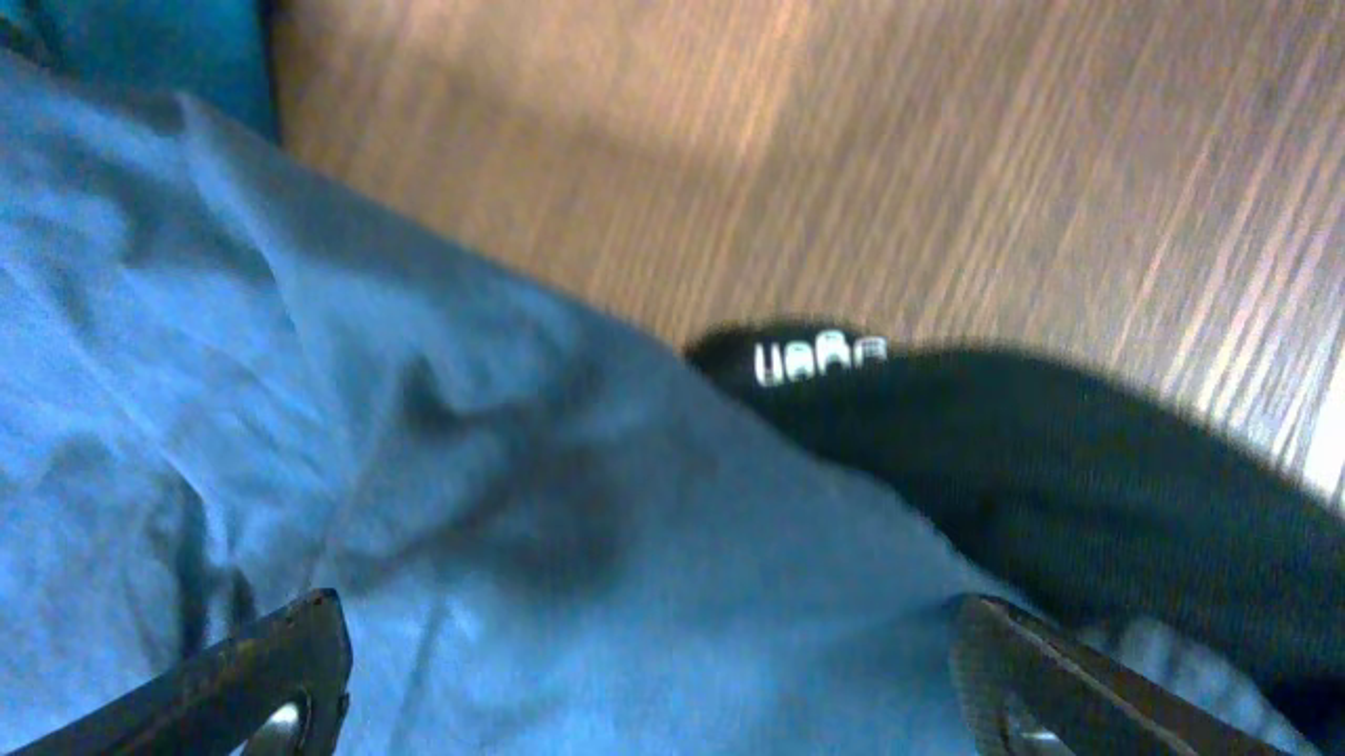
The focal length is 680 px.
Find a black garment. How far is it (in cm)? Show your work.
Location: (1089, 496)
Edge pixels: (1002, 577), (1105, 381)
Apparent size = sqrt((1105 - 1002)^2 + (577 - 381)^2) = 221 px
Real size: about 4.5 cm
Depth = focal length * real size / apparent size = 680 * 4.5 / 221 = 13.8 cm
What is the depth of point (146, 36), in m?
0.213
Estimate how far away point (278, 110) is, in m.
0.223
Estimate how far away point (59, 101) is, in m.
0.197
